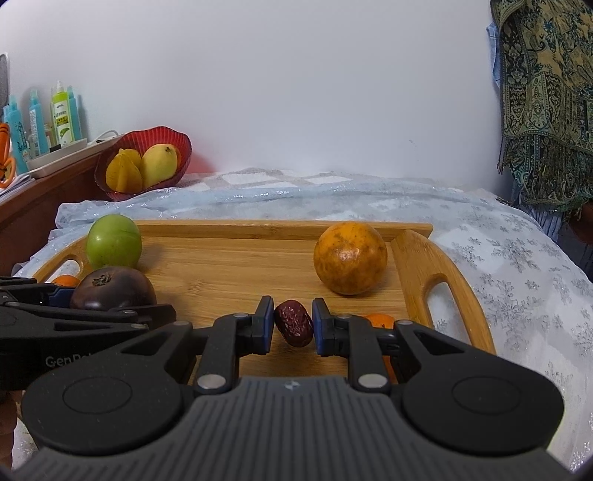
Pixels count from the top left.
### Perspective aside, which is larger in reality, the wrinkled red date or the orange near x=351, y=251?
the orange

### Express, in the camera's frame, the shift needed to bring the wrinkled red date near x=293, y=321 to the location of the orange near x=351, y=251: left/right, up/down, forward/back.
right by 3.7 centimetres, up by 3.2 centimetres and forward by 4.8 centimetres

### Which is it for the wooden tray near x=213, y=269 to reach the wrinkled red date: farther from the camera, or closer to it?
closer

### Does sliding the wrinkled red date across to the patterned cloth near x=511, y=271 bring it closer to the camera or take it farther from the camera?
farther

